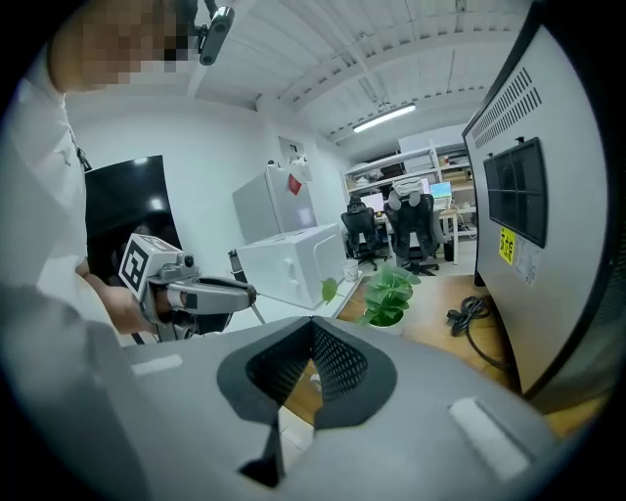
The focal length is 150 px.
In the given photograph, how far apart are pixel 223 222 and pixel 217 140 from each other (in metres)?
0.879

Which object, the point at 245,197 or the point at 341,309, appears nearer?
the point at 341,309

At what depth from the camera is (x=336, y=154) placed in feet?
10.482

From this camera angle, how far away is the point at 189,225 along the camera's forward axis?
0.989 meters

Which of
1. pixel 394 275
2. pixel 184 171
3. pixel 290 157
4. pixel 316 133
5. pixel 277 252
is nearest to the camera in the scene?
pixel 394 275

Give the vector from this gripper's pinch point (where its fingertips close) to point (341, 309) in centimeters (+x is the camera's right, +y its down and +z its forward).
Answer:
(10.8, 17.0, 39.7)

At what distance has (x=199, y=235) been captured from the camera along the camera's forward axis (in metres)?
1.050

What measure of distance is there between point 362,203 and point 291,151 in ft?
4.177

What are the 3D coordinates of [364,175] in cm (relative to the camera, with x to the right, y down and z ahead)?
(124.8, -178.2, 334.3)

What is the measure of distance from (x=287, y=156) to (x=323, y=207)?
985 millimetres

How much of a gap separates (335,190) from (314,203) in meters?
0.968

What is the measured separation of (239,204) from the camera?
1.275 meters

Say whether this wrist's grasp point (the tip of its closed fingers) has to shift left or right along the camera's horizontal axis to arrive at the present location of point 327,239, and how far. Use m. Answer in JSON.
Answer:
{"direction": "right", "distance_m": 0.059}

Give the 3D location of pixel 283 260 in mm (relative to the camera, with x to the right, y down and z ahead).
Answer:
(-105, 45, 496)

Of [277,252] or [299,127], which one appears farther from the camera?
[299,127]

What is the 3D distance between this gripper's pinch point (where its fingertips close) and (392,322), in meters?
0.295

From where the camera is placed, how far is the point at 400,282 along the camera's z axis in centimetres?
28.7

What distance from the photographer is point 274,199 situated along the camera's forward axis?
105.6cm

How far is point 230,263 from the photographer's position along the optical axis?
1.252 meters

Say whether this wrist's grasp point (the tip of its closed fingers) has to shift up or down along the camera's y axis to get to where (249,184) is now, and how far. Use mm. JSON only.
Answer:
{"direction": "up", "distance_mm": 584}

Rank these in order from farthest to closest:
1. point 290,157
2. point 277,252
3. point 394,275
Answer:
point 290,157 > point 277,252 > point 394,275

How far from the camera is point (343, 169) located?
3.352m

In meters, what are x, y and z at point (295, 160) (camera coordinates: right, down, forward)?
(-0.246, -1.190, 1.853)

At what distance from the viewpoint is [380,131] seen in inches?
115.25

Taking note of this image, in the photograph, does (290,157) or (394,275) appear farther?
(290,157)

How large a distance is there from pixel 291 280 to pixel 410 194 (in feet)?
4.422

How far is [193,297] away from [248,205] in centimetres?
122.7
